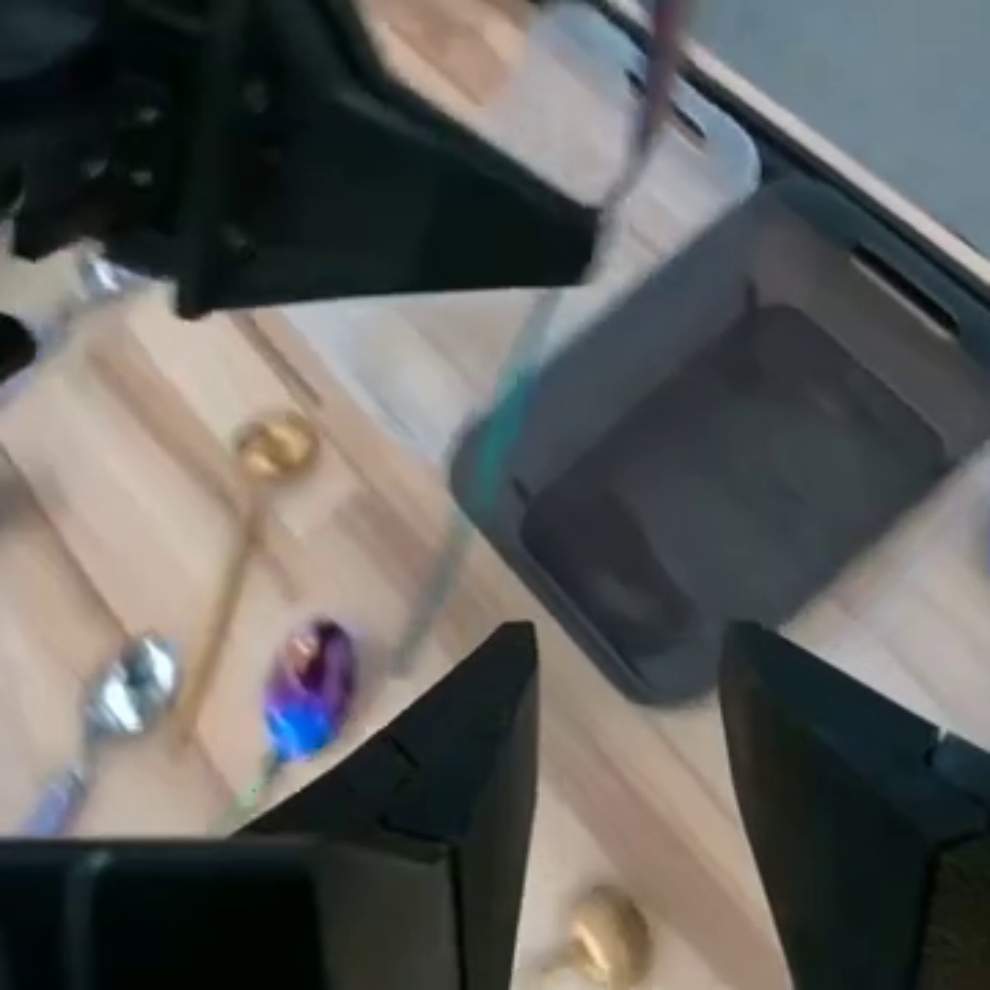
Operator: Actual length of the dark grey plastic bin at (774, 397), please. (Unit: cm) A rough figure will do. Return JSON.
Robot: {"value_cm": 21}
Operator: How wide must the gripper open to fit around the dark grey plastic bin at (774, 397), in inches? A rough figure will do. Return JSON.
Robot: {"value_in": 6}
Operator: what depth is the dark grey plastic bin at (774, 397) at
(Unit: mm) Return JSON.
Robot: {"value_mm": 419}
